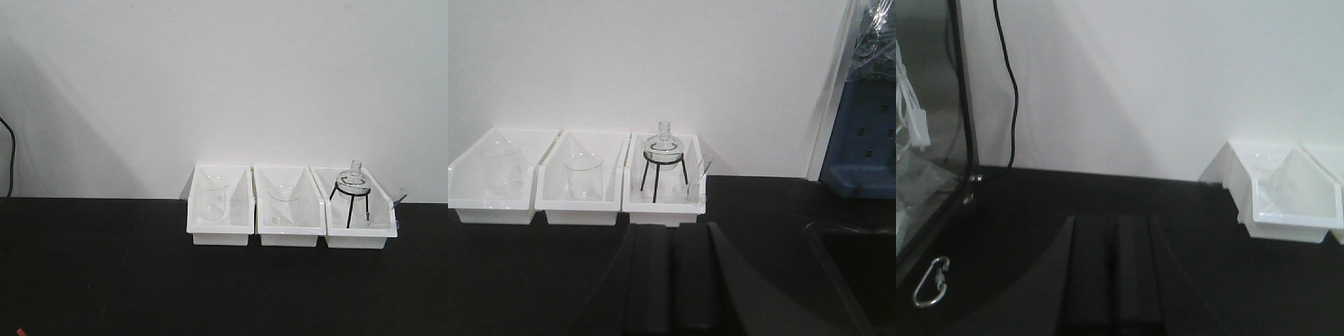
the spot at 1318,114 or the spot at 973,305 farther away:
the spot at 1318,114
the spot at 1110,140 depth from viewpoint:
0.808 meters
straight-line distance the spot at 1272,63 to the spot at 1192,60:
0.162 meters
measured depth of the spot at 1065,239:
0.097 meters
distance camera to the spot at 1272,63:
0.716 meters
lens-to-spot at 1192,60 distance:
0.723 meters
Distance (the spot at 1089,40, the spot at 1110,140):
0.225 meters
